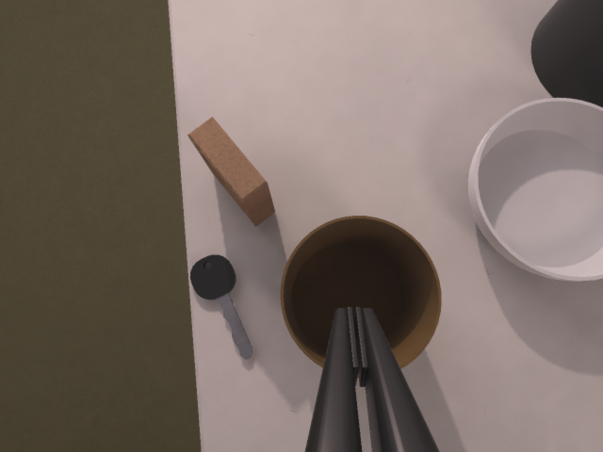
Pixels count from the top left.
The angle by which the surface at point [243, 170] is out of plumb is 90 degrees.
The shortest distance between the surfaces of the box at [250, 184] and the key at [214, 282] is 2 cm.
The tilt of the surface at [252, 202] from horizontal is 90 degrees.
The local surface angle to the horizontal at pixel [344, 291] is 0 degrees.
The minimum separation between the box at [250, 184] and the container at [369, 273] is 3 cm.
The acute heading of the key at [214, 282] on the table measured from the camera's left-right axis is 65 degrees.
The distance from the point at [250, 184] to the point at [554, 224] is 15 cm.
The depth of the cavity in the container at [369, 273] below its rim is 5 cm.
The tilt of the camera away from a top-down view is 11 degrees.
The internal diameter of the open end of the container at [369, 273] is 6 cm.
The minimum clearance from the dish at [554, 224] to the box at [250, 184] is 9 cm.
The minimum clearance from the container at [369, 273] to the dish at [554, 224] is 4 cm.
